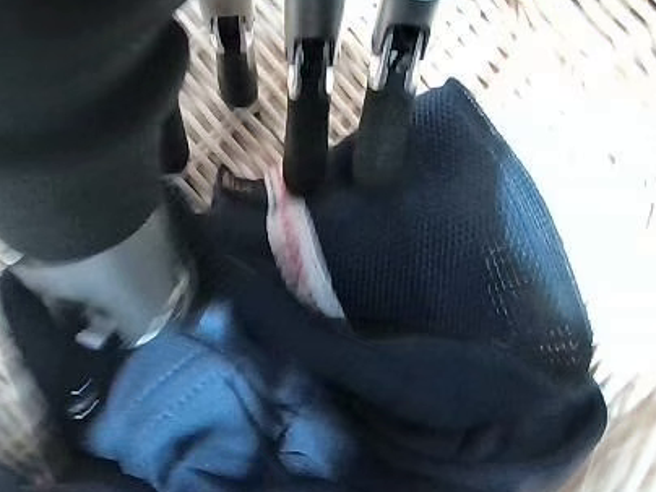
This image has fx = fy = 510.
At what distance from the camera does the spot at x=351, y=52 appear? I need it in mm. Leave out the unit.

182

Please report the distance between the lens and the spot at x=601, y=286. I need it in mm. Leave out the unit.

198

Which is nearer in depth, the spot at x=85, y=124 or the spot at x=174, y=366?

spot at x=85, y=124

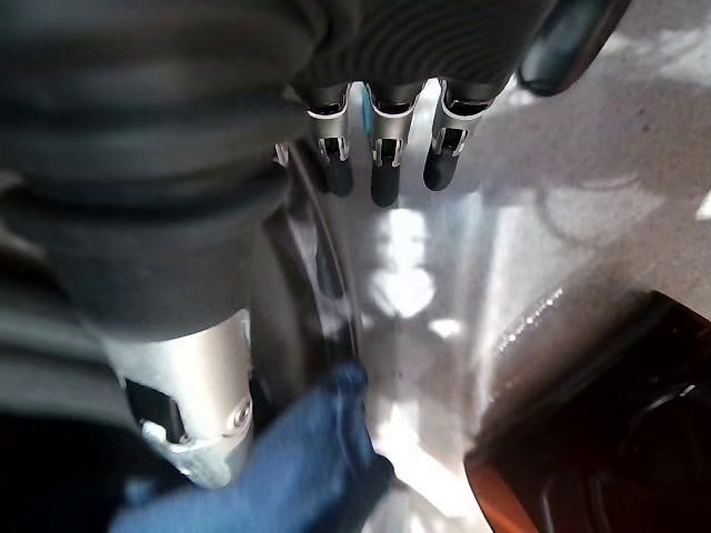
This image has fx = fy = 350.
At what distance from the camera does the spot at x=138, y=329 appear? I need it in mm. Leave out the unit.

64

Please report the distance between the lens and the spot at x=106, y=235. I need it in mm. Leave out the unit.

53

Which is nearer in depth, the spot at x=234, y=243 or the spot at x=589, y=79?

spot at x=234, y=243

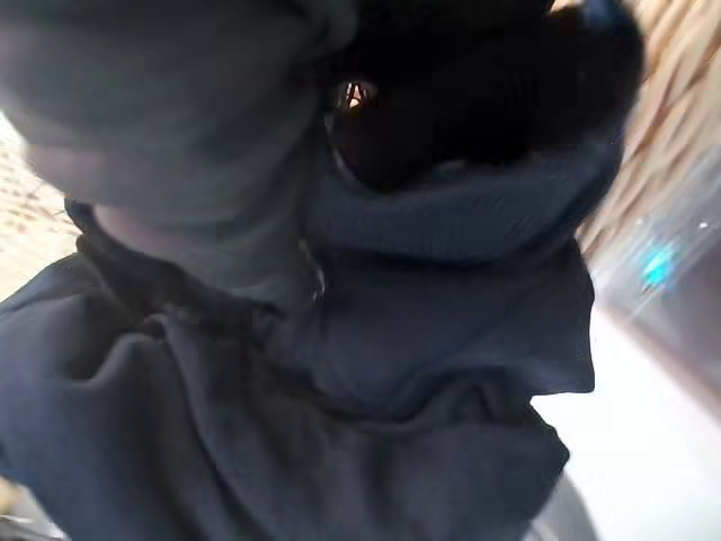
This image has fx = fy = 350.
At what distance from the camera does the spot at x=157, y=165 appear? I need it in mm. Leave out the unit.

61

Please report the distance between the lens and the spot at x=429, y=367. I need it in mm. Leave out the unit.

94

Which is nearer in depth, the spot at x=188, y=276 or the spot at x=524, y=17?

spot at x=524, y=17

